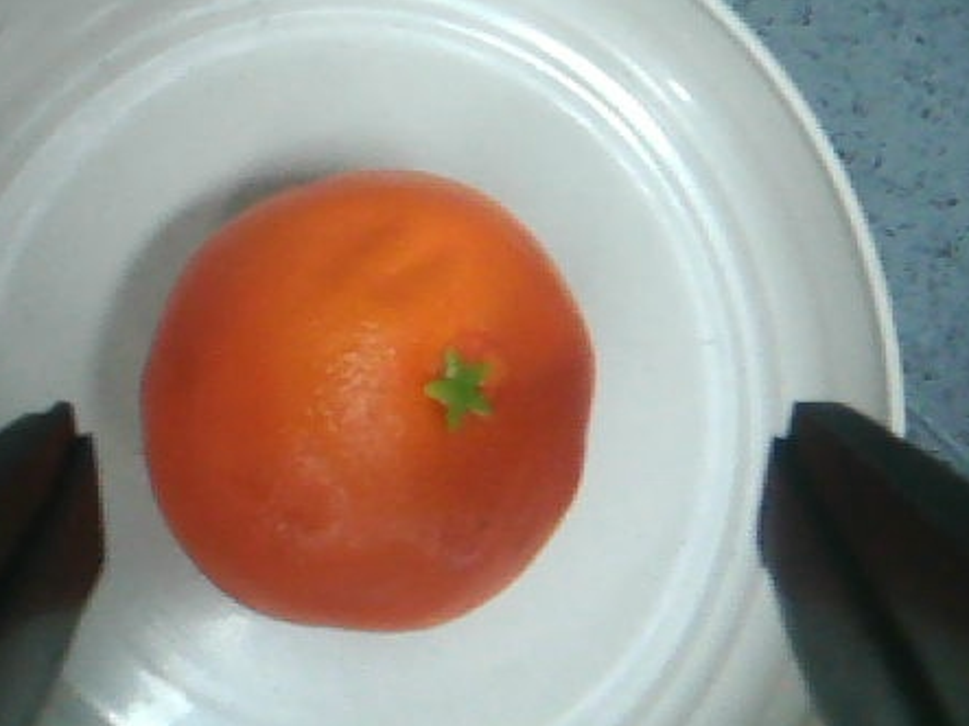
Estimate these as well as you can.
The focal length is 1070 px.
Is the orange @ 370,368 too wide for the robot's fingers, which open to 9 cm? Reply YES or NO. NO
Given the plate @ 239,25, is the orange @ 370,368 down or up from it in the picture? down
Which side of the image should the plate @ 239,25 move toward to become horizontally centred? right
